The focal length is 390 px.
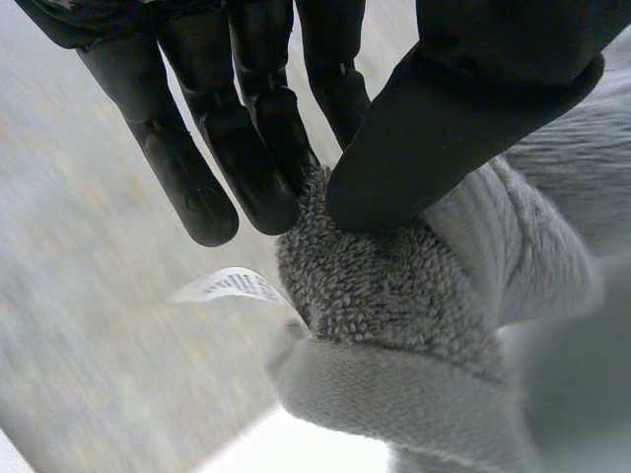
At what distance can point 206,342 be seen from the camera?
602 millimetres

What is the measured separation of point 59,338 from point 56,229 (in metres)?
0.159

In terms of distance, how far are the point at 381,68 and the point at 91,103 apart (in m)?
0.488

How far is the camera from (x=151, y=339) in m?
0.583

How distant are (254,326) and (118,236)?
0.249 meters

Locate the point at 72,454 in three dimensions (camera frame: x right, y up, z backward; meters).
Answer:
(-0.349, -0.308, -0.548)

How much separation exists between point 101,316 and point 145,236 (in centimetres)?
13.3

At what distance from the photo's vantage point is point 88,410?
0.557m

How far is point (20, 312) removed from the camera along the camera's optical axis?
544mm

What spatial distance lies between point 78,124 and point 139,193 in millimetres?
134

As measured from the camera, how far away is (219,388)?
60.1 centimetres

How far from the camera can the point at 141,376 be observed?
576 millimetres

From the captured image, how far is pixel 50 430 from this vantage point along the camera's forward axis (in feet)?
1.784

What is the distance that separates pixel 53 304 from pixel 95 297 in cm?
5.5

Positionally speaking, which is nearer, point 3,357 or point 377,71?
point 3,357

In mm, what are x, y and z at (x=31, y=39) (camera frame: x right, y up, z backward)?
(-421, 295, -566)

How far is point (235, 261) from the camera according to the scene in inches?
24.43

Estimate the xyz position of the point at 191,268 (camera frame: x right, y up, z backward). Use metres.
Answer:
(-0.194, -0.045, -0.603)

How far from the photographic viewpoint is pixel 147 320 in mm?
583
